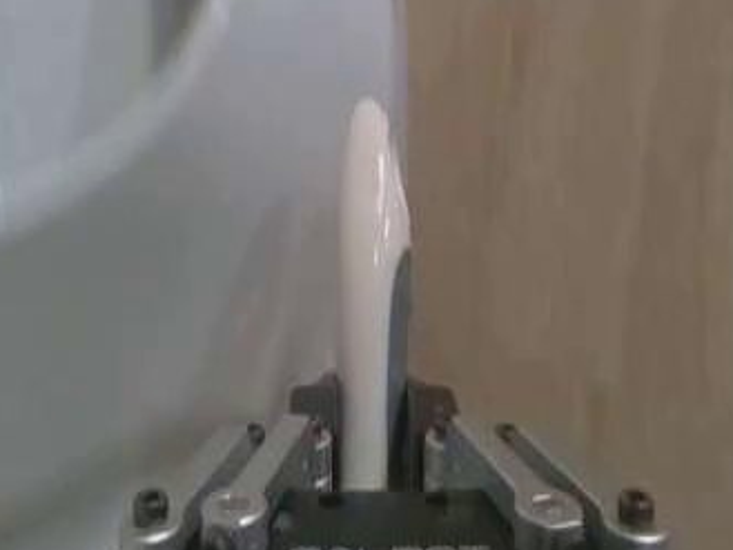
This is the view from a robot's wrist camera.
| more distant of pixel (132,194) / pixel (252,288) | pixel (252,288) |
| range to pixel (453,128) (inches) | 25 |
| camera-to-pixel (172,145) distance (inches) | 8 |
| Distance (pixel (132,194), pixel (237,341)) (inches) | 2 |
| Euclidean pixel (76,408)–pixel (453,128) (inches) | 19 |
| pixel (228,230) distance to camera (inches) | 9 |
